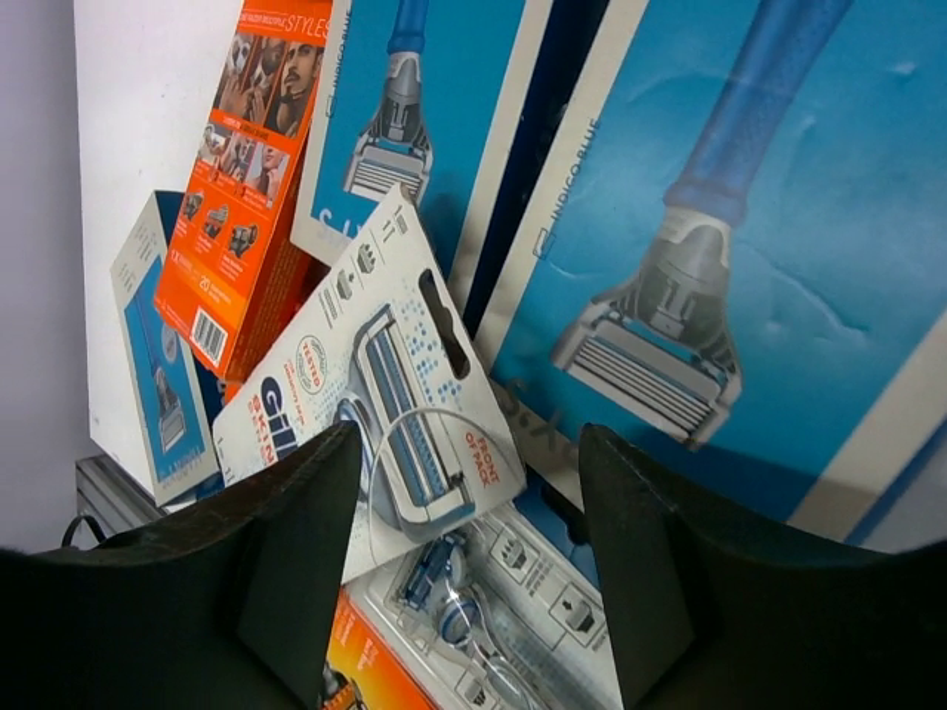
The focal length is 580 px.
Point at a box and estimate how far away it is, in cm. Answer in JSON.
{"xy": [721, 292], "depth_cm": 13.6}
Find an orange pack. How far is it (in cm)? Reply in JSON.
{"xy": [234, 281], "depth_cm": 27.1}
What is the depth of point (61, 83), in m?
0.61
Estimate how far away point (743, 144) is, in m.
0.13
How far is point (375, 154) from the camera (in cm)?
21.8
